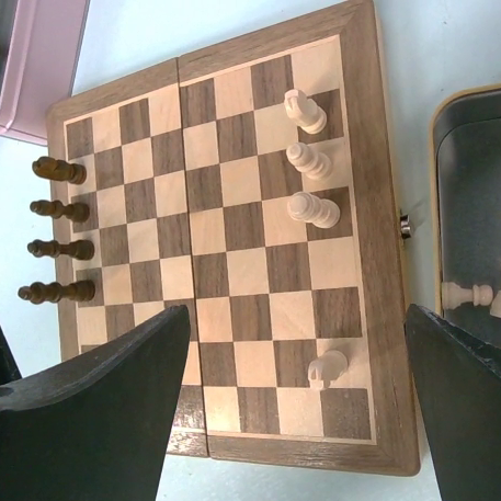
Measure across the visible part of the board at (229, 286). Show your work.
Physical size: about 28.0 cm
Endpoints: (210, 49), (244, 460)
Apparent size = sqrt((244 - 210)^2 + (460 - 49)^2) = 412 px
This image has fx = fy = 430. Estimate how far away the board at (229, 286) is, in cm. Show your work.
Distance = focal length * physical size / apparent size = 430 * 28.0 / 412 = 29.2 cm
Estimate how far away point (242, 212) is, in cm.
28.5
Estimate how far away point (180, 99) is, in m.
0.305
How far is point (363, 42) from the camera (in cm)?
25.4
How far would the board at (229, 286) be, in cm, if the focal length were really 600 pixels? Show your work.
Distance = focal length * physical size / apparent size = 600 * 28.0 / 412 = 40.8 cm
